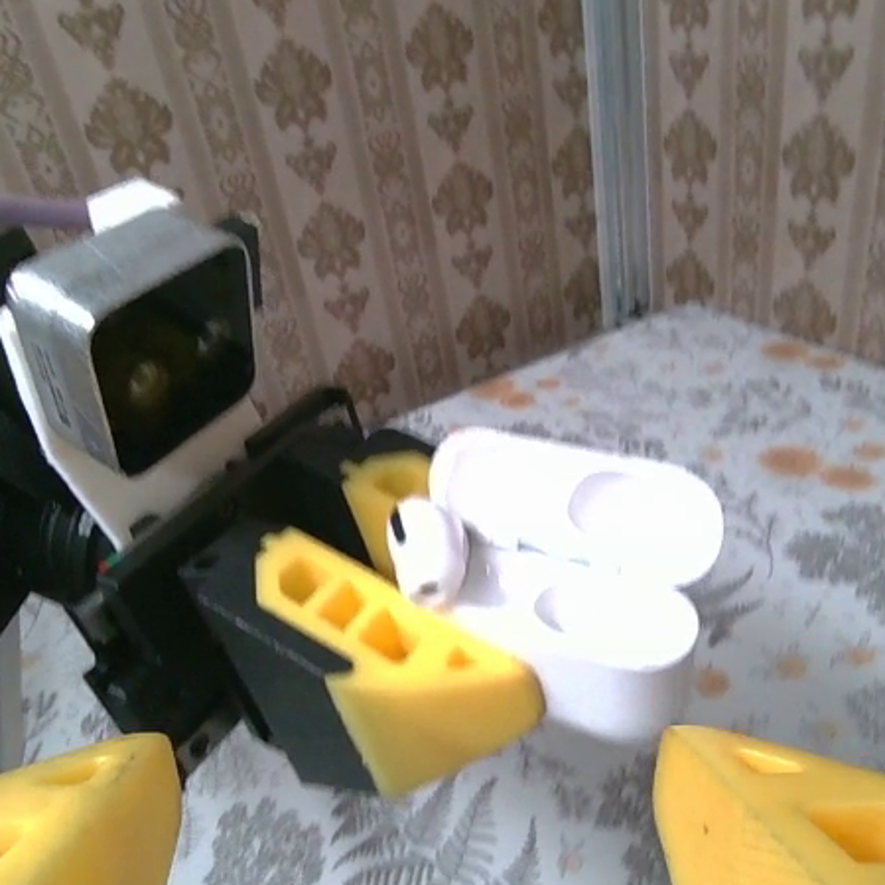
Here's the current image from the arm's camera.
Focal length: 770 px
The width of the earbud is 1.5 cm.
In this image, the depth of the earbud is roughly 14.7 cm.
